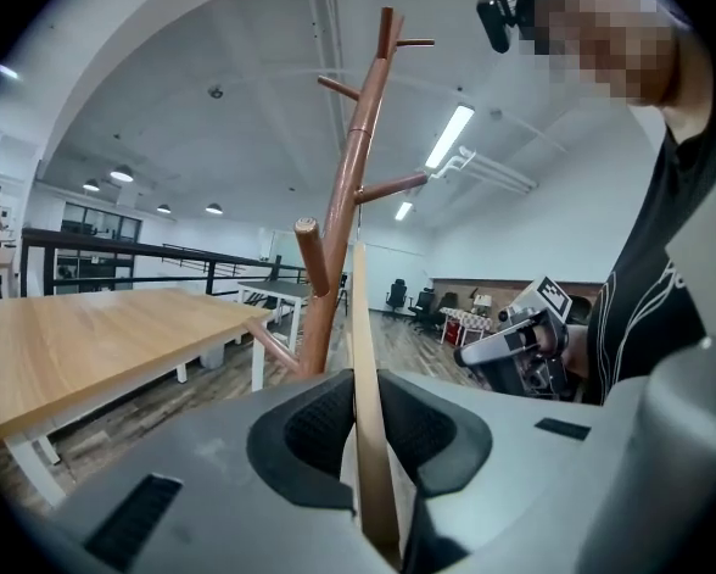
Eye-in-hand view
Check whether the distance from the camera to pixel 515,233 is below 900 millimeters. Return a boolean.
False
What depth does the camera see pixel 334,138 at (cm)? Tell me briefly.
The range from the camera to pixel 334,138 is 264.9 centimeters.
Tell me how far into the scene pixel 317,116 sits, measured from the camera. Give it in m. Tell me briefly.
Pixel 317,116 appears at a camera distance of 2.145 meters.
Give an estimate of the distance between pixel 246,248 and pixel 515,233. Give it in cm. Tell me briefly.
Pixel 246,248 and pixel 515,233 sit about 654.5 centimeters from each other.
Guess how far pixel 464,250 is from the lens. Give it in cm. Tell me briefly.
The z-distance from the camera to pixel 464,250 is 367.7 centimeters.
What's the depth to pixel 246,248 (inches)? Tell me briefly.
Looking through the camera, pixel 246,248 is about 202.2 inches away.
